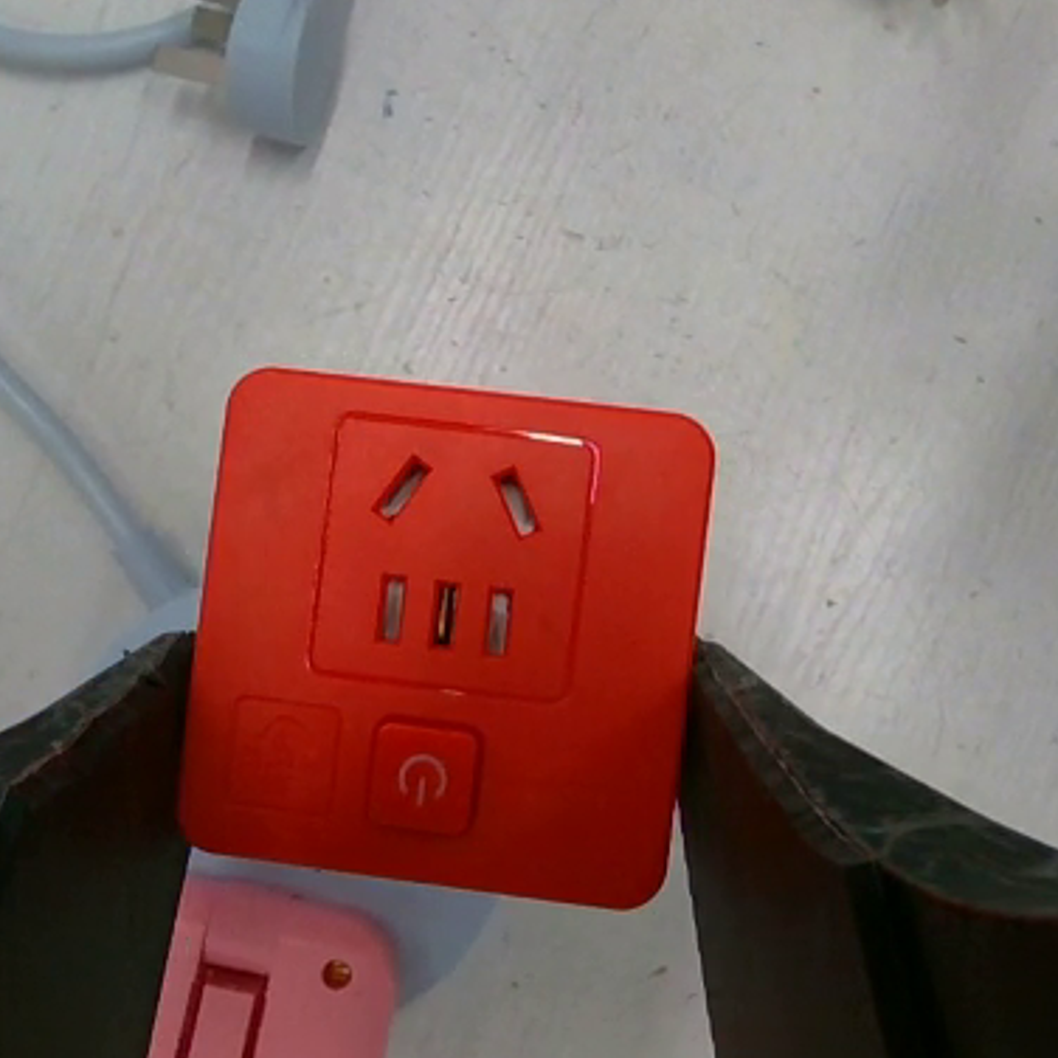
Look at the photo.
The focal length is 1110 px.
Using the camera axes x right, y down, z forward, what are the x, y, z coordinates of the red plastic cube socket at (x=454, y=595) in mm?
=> (-3, 6, 130)
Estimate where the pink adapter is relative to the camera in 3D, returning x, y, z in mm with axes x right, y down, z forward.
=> (-39, 86, 216)
